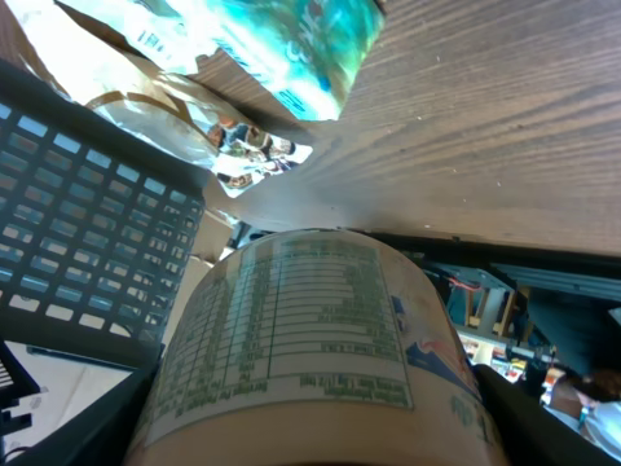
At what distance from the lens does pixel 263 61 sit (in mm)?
143

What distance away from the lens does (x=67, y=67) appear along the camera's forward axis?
0.28 metres

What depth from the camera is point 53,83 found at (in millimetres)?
293

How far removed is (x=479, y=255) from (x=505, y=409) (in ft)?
1.19

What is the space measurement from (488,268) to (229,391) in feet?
1.28

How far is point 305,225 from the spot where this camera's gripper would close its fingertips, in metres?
0.59

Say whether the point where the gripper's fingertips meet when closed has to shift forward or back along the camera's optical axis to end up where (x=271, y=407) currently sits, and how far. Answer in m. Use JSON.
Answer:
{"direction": "back", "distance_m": 0.035}

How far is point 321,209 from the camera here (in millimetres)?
540

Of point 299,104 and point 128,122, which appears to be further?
point 128,122

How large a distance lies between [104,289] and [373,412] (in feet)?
1.80

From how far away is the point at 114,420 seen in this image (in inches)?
3.03

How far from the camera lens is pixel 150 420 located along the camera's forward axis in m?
0.07

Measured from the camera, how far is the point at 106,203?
0.54 m

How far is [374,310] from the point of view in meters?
0.08

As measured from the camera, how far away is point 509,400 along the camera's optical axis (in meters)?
0.08

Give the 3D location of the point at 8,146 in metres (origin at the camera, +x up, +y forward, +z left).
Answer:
(0.095, 0.470, 0.331)

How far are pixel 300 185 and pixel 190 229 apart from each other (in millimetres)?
223

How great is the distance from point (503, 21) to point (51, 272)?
1.725ft

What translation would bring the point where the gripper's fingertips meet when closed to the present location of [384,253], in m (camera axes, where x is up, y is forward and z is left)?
(0.030, 0.001, -0.013)

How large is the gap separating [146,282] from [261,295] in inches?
21.20

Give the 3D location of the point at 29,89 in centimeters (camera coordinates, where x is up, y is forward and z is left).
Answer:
(16.2, 48.3, 31.8)

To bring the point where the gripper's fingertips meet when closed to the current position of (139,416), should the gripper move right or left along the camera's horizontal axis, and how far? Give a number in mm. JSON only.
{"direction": "left", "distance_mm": 38}

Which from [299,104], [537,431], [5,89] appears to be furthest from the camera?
[5,89]

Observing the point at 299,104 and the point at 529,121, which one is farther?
the point at 529,121

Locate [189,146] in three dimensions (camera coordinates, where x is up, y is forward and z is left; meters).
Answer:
(0.066, 0.327, 0.093)

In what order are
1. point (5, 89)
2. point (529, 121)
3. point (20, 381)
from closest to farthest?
point (529, 121) → point (20, 381) → point (5, 89)
